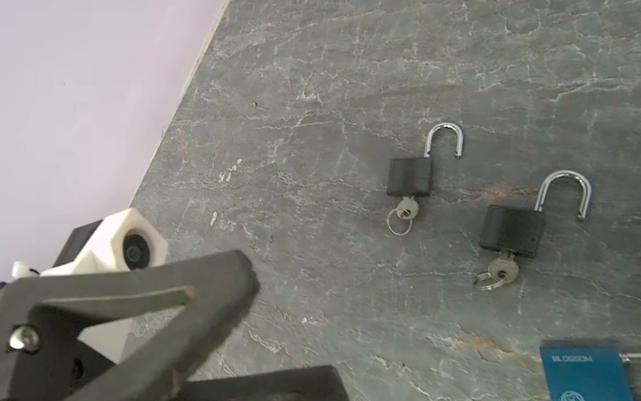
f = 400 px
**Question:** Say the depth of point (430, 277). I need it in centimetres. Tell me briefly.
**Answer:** Point (430, 277) sits 32.0 centimetres from the camera.

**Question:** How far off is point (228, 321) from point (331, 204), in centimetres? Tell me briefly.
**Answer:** The estimated distance from point (228, 321) to point (331, 204) is 29.3 centimetres.

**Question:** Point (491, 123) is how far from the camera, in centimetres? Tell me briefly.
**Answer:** The distance from the camera to point (491, 123) is 34.3 centimetres.

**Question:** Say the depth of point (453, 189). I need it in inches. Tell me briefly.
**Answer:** From the lens, point (453, 189) is about 13.3 inches away.

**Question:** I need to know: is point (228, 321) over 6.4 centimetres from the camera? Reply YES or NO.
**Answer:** YES

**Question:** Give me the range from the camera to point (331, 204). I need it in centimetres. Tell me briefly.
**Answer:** The depth of point (331, 204) is 37.8 centimetres.

